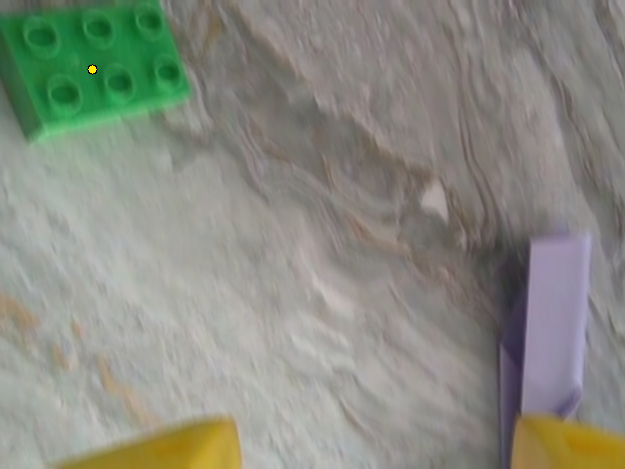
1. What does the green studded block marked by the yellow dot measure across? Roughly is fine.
I'd put it at 3 centimeters.
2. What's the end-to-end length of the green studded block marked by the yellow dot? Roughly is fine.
close to 5 centimeters
